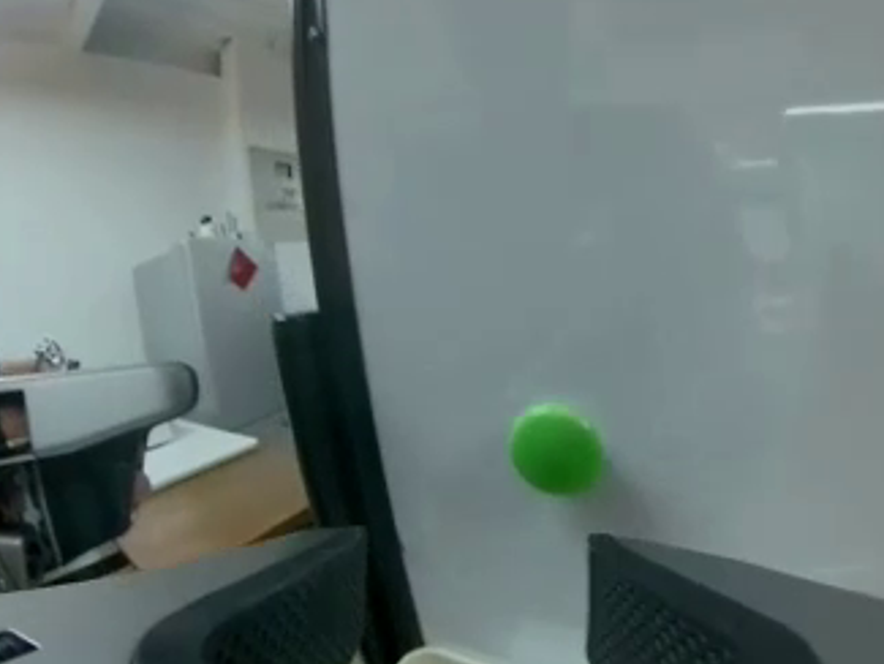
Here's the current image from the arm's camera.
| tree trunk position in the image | tree trunk not visible |
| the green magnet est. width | 35 millimetres |
